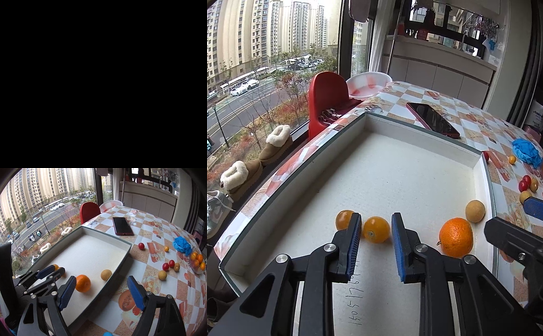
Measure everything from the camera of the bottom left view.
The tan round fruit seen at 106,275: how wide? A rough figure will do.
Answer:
2 cm
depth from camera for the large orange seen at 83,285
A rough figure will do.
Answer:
15 cm
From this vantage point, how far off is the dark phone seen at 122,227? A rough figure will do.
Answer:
32 cm
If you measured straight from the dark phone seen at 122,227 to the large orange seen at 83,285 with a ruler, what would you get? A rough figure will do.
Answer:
28 cm
